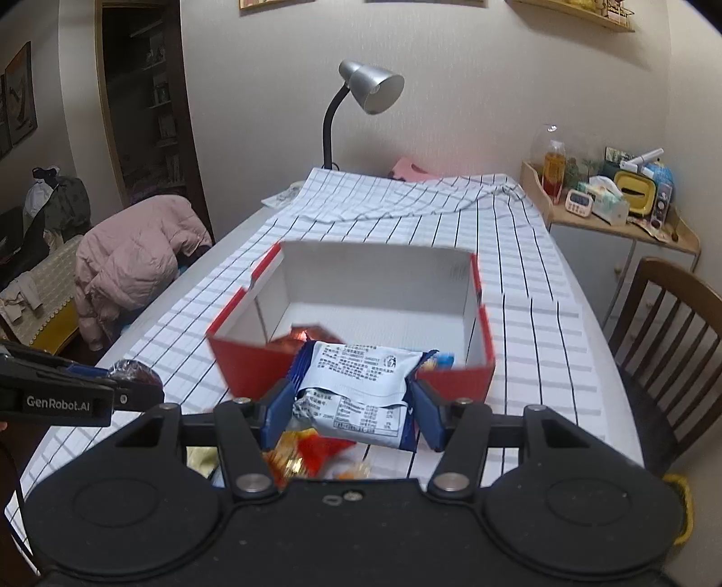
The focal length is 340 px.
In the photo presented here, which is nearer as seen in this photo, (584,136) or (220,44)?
(584,136)

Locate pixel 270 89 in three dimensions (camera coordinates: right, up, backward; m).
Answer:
(-0.304, 0.784, -1.003)

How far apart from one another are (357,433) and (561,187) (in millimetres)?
971

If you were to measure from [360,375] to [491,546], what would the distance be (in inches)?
4.56

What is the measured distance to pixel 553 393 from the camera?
0.360m

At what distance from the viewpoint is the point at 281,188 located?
1.236m

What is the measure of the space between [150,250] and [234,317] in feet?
2.688

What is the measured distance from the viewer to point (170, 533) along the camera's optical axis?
3.9 cm

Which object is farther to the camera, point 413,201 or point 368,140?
point 368,140

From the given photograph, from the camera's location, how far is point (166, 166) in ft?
9.680

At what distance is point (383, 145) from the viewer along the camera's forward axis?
1059 millimetres

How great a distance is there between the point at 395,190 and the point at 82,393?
0.936 meters

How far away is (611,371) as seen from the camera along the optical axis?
1.218ft

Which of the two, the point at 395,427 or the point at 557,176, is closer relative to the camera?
the point at 395,427

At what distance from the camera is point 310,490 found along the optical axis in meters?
0.056

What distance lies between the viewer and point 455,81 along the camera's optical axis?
0.868 metres

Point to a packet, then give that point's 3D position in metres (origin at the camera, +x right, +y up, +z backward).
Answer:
[361, 388], at (0.003, -0.037, -0.149)

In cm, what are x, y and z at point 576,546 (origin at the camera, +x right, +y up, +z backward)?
(3.5, -3.8, -3.4)
